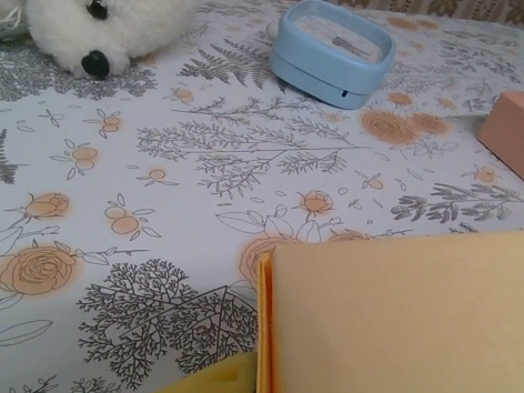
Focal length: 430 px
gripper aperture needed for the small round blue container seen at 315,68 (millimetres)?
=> The small round blue container seen at 315,68: about 86 millimetres.
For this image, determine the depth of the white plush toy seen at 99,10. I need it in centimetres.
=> It's roughly 27.1 centimetres from the lens.
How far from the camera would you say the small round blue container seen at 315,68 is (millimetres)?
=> It's about 316 millimetres away.
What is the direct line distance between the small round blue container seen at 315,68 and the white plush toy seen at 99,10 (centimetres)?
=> About 15.0 centimetres apart.
